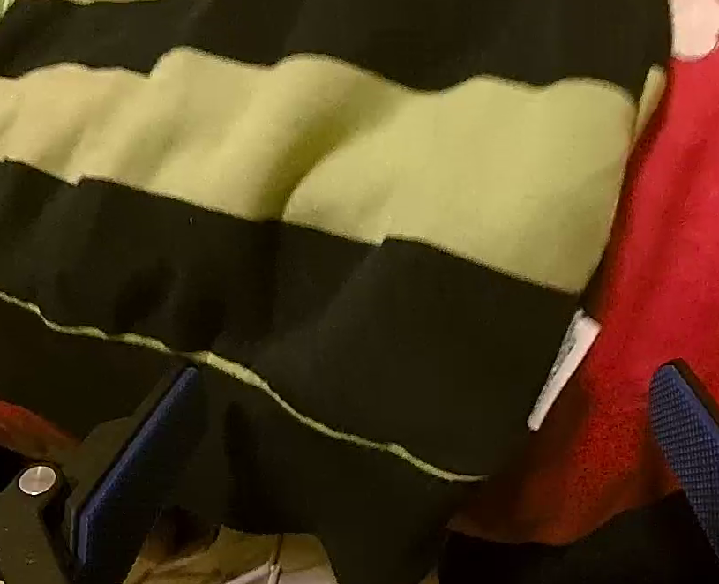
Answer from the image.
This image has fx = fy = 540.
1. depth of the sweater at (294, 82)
12.3 cm
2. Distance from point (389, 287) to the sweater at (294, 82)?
5.6 cm
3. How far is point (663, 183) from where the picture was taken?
11.0 cm
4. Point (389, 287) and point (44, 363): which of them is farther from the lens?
Point (44, 363)
